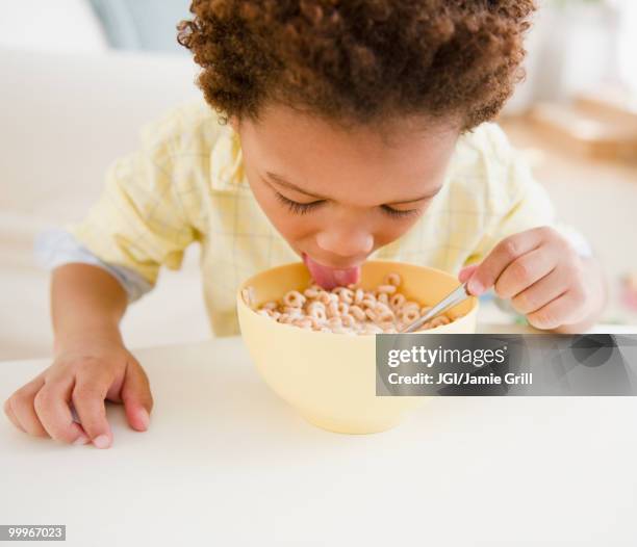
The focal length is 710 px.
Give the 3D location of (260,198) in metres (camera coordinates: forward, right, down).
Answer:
(0.68, -0.06, -0.07)

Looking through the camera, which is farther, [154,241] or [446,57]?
[154,241]

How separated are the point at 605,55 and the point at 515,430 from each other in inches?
188

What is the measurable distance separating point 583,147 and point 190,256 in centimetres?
291

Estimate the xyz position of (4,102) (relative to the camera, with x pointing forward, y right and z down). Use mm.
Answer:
(1469, -646, -352)

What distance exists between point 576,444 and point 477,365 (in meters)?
0.10

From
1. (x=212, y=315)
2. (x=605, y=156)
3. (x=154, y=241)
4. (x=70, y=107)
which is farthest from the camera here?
(x=605, y=156)

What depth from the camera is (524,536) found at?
49 centimetres

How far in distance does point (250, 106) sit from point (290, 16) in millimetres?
111

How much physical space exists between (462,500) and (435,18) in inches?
13.7

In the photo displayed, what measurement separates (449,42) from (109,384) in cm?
41

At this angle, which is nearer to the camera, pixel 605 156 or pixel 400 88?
pixel 400 88

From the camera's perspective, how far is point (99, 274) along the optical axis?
2.99 feet

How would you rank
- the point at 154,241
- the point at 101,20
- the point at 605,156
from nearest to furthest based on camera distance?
1. the point at 154,241
2. the point at 101,20
3. the point at 605,156

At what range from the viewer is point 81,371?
2.19 feet

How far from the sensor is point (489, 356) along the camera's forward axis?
62cm

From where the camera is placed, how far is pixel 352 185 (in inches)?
22.5

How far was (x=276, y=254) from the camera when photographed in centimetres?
101

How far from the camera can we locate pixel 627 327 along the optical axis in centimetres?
81

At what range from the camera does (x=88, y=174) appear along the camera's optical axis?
1541 millimetres

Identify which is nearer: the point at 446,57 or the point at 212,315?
the point at 446,57

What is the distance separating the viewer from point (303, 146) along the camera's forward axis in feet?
1.88

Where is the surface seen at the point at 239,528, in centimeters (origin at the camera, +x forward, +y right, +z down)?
(49, -5, 18)
